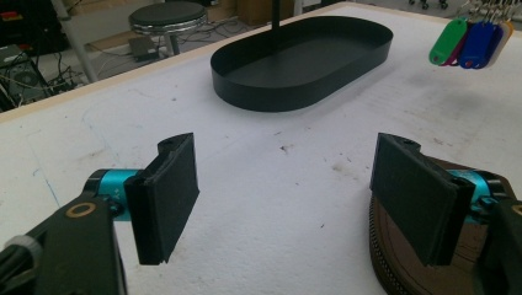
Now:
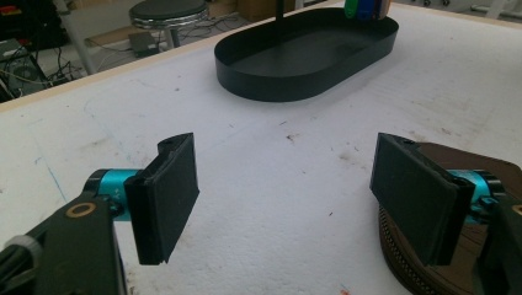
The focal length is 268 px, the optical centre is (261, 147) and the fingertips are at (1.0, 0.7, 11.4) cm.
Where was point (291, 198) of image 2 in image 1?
[283, 210]
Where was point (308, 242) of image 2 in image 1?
[299, 255]
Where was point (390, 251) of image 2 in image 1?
[379, 263]
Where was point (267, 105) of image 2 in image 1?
[262, 115]
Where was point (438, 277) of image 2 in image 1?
[417, 286]
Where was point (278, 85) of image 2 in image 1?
[273, 96]
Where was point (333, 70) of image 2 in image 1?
[328, 79]
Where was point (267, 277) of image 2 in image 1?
[259, 290]
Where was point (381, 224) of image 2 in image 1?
[370, 236]
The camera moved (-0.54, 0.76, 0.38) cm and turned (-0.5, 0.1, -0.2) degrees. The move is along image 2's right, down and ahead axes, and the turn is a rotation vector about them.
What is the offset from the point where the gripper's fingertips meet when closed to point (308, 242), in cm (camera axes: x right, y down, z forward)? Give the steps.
Same point in image 1: (299, 255)
Lens distortion: small
With the camera's turn undone = (299, 255) rotated by (0.5, -0.1, 0.2) degrees = (298, 252)
Parallax in x = 298 − 308 = -10 px
Pixels from centre = 298 − 261 = 37 px
Depth = (focal length × move right − pixels from centre × move ahead) ÷ parallax = (268 × (-0.54) − 37 × 0.38) ÷ (-10) = (-144.72 − 14.06) ÷ (-10) = -158.78 ÷ (-10) = 15.9 cm
Right of the camera = (x − centre x) × depth ÷ focal length = (308 − 261) × 15.9 ÷ 268 = 2.8 cm
Down from the camera = (y − centre y) × depth ÷ focal length = (242 − 147) × 15.9 ÷ 268 = 5.6 cm
Offset = (right, down, depth) − fingertips = (2.8, 5.6, 15.9) − (1.0, 0.7, 11.4) = (1.8, 4.9, 4.5) cm
Would closing now pinch that exact spot? no
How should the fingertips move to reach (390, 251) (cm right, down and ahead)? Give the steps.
Same point in image 1: (379, 263)
Lens distortion: small
With the camera's turn undone = (379, 263) rotated by (0.5, -0.1, 0.2) degrees = (378, 261)
Parallax in x = 378 − 390 = -12 px
Pixels from centre = 378 − 261 = 117 px
Depth = (focal length × move right − pixels from centre × move ahead) ÷ parallax = (268 × (-0.54) − 117 × 0.38) ÷ (-12) = (-144.72 − 44.46) ÷ (-12) = -189.18 ÷ (-12) = 15.8 cm
Right of the camera = (x − centre x) × depth ÷ focal length = (390 − 261) × 15.8 ÷ 268 = 7.6 cm
Down from the camera = (y − centre y) × depth ÷ focal length = (251 − 147) × 15.8 ÷ 268 = 6.1 cm
Offset = (right, down, depth) − fingertips = (7.6, 6.1, 15.8) − (1.0, 0.7, 11.4) = (6.6, 5.4, 4.4) cm
Would closing now pinch that exact spot? no
